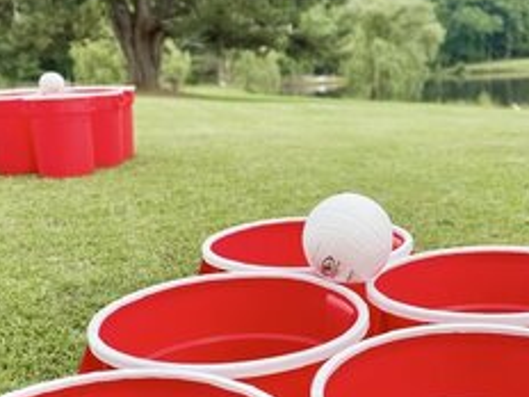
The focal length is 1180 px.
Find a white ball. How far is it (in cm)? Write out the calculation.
Position in the image: (347, 238)
Opposite edges: (306, 252), (391, 222)
Apparent span = √((391 - 306)² + (252 - 222)²) = 90 px
Physical span ≈ 20.2 cm
Depth = focal length × physical span / apparent span = 1180 × 20.2 / 90 = 264.8 cm
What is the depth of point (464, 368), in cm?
234.7
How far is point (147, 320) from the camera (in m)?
2.61
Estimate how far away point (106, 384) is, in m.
2.14
